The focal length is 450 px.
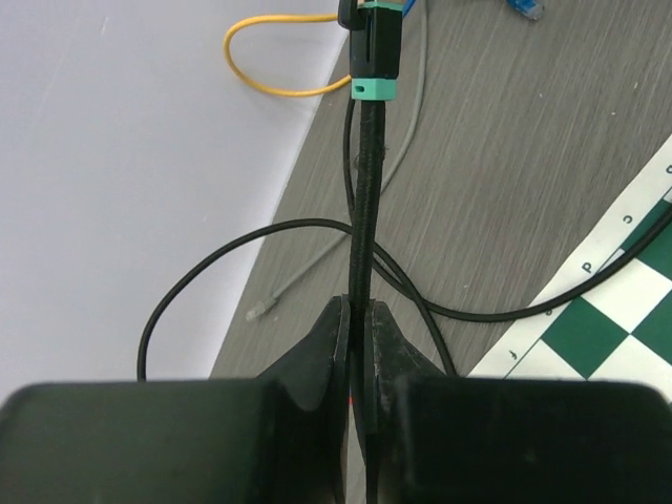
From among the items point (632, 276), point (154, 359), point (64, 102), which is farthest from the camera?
point (154, 359)

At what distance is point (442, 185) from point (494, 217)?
5.9 centimetres

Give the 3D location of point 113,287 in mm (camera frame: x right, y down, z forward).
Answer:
(-218, 35, 461)

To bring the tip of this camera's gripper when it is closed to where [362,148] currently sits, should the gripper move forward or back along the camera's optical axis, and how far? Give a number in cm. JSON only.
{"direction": "back", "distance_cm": 3.0}

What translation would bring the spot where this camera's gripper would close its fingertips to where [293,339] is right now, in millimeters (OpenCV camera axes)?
(-47, 67, 299)

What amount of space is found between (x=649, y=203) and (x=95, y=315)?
0.476m

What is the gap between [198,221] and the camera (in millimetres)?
498

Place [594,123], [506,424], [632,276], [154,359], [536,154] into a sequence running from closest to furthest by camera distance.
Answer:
[506,424]
[632,276]
[594,123]
[536,154]
[154,359]

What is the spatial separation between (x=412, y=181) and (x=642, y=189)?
0.181 meters

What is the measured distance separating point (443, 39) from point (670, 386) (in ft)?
1.118

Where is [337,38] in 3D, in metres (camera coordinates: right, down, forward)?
(0.003, -0.256, 0.543)

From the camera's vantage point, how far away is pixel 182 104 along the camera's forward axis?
1.510ft

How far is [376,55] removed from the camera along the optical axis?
10.8 cm

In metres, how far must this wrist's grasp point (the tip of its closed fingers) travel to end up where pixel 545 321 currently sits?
0.188

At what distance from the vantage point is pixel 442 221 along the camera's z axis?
0.363 metres

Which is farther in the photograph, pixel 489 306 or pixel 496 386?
pixel 489 306

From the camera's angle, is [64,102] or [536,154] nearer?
[536,154]

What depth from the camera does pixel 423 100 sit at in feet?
1.366

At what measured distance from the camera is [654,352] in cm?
23.8

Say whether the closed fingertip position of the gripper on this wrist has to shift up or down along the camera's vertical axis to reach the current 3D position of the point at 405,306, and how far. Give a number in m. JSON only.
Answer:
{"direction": "down", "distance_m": 0.025}

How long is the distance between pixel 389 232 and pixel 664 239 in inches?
8.17

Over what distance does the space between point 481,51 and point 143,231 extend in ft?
1.187

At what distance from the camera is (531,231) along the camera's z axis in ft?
1.012

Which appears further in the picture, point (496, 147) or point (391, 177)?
point (391, 177)

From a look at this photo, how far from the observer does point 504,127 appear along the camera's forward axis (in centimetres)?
34.7

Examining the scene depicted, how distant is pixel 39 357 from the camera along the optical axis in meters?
0.434

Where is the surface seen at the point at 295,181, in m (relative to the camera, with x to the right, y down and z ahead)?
(-0.045, -0.080, 0.518)
